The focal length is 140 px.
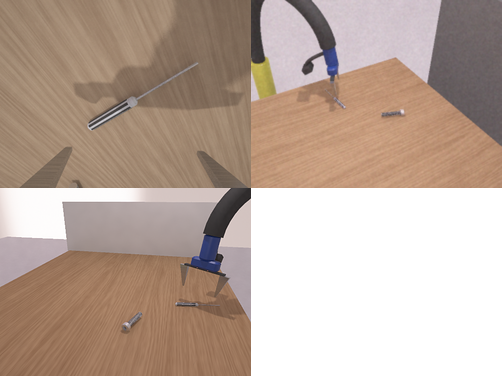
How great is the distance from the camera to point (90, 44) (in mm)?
141

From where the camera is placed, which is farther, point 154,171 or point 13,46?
point 154,171

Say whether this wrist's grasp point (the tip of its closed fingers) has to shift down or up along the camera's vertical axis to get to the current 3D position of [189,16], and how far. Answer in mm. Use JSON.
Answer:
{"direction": "up", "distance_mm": 117}

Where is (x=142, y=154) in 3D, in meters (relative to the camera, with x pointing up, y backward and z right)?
(-0.095, -0.216, 0.027)

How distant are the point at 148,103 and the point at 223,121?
10.0cm

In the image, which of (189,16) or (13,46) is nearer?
(189,16)

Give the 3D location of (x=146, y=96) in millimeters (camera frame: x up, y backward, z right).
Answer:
(-4, -166, 25)

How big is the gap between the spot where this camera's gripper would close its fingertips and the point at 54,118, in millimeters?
131

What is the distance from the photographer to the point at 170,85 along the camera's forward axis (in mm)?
157

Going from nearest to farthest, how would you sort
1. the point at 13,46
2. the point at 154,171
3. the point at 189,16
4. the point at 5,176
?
the point at 189,16 → the point at 13,46 → the point at 154,171 → the point at 5,176

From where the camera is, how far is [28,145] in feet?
0.731

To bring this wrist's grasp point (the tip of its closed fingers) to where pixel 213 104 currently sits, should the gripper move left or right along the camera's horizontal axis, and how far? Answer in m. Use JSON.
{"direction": "right", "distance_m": 0.098}

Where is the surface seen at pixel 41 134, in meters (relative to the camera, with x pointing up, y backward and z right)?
(-0.062, -0.209, -0.127)

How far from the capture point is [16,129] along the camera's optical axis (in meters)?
0.207

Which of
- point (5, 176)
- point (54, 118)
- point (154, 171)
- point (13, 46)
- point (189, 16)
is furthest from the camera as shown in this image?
point (5, 176)

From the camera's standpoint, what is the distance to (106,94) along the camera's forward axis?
0.168m

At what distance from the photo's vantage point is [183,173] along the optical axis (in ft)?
0.764

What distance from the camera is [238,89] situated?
154mm

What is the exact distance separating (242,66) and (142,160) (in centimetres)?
18.4

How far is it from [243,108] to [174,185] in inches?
7.13

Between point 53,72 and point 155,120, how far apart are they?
0.453ft

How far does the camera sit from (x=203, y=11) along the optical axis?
0.121 metres

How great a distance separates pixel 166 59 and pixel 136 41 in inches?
1.41

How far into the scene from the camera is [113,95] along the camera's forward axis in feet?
0.552

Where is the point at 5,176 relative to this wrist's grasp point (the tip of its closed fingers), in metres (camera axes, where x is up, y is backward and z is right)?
(-0.116, -0.156, -0.246)

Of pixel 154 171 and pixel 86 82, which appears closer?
pixel 86 82

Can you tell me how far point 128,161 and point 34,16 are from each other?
228 mm
